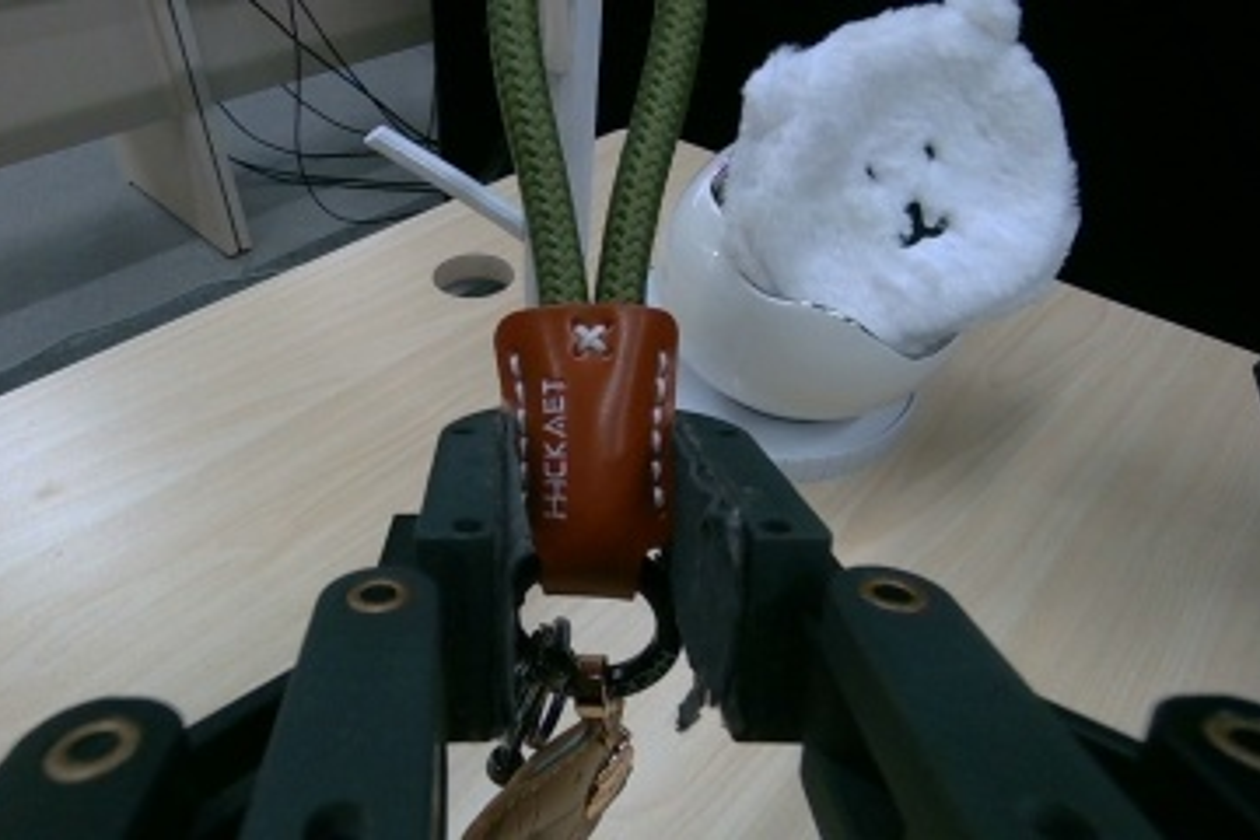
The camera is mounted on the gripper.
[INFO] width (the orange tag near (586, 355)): 19 mm.
